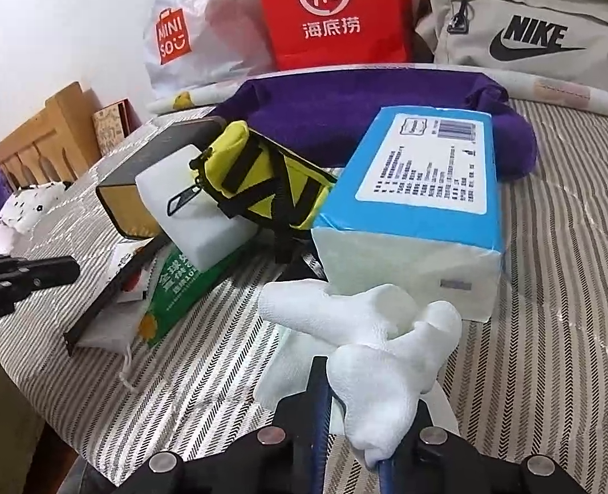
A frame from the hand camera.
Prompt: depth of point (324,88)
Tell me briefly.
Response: I'd estimate 46.3 centimetres.

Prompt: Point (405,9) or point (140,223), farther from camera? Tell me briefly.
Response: The more distant is point (405,9).

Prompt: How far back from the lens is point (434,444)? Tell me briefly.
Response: About 6.7 centimetres from the camera.

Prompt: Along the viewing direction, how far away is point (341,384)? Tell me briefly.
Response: Estimated at 8.8 centimetres.

